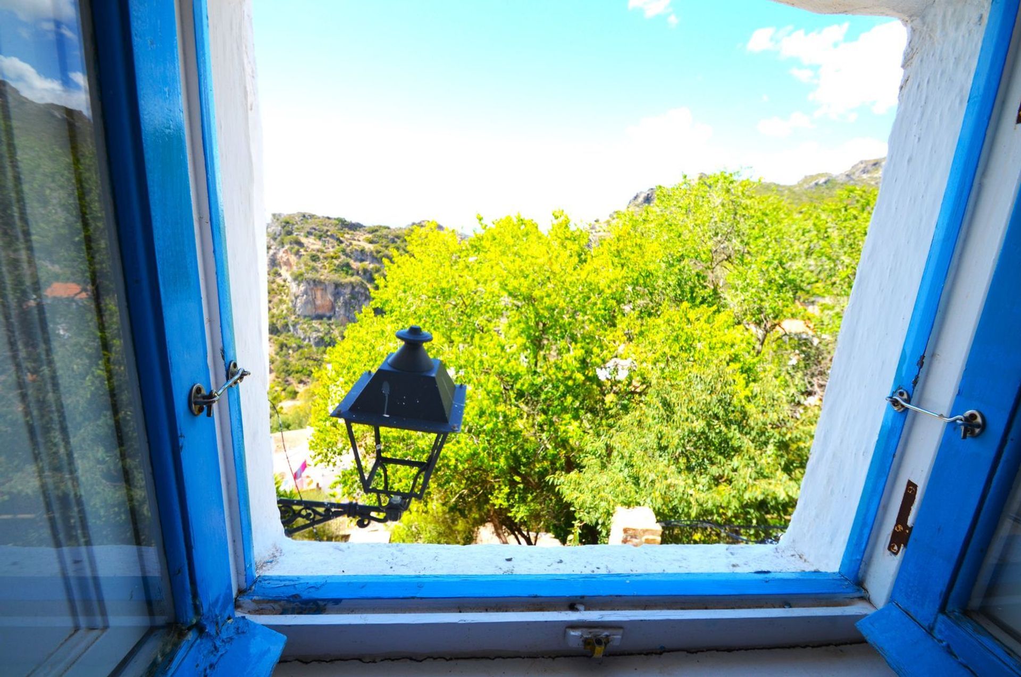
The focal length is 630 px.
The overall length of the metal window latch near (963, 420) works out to 109 mm.
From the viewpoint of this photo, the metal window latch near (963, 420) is 670 mm away.
